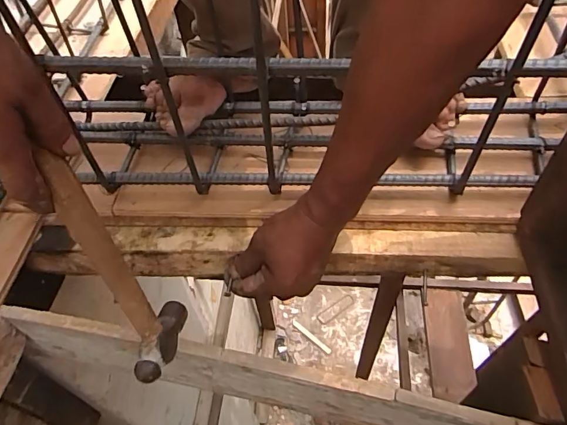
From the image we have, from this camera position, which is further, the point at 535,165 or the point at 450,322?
the point at 450,322

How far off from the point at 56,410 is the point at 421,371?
1117mm

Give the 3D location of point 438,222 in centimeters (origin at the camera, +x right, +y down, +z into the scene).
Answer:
(17.7, 1.2, 49.5)

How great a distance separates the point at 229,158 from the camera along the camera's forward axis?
554mm

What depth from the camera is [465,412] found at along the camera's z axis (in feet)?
1.235

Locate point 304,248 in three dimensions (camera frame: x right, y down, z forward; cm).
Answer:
(1.9, 3.3, 40.0)

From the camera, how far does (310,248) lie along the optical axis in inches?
15.85

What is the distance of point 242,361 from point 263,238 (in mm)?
119

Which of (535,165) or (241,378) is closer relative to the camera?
(241,378)

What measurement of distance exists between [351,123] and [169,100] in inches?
6.84

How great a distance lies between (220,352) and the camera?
42.3 centimetres

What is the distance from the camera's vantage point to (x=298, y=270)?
406 mm

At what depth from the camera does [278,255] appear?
0.407 metres

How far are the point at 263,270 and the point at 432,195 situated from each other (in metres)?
0.226

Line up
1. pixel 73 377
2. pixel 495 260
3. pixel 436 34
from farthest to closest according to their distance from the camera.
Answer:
pixel 73 377
pixel 495 260
pixel 436 34

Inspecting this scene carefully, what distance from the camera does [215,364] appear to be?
43.2 cm

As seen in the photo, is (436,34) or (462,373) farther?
(462,373)

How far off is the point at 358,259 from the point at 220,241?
15.7 cm

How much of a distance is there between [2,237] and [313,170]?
376mm

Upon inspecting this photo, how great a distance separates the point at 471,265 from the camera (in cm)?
47.4

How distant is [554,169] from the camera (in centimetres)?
38.4

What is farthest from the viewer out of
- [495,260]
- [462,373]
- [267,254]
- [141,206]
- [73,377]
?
[462,373]

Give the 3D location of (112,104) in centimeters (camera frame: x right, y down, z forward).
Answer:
(-22.4, -14.3, 57.2)
